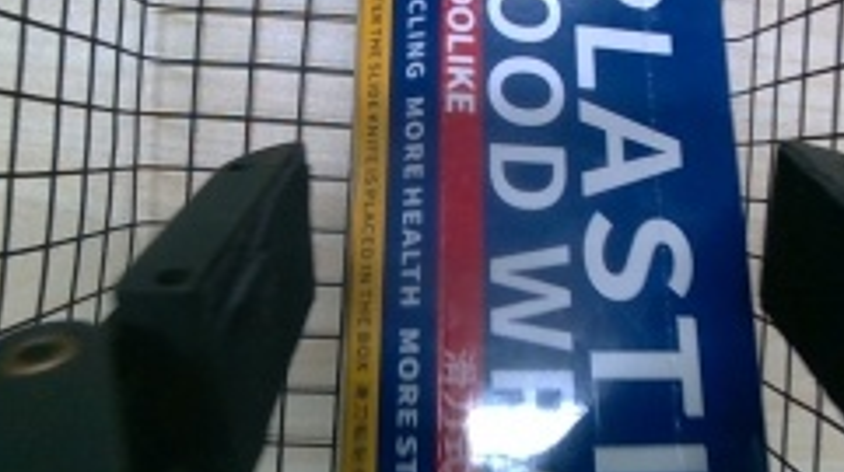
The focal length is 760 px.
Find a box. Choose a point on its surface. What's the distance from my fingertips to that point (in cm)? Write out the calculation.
Where the fingertips would meet: at (530, 197), depth ≈ 11.4 cm
Box: at (555, 435), depth ≈ 7.3 cm
Forward = object depth - fingertip depth = 7.3 - 11.4 = -4.1 cm
Right of the fingertips ≈ -0.1 cm
Down from the fingertips ≈ 2.0 cm
Total distance = √(forward² + right² + down²) = √((-4.1)² + (-0.1)² + 2.0²) = 4.6 cm
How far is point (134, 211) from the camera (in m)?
0.180
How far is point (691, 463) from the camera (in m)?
0.076
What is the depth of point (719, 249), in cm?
8.3
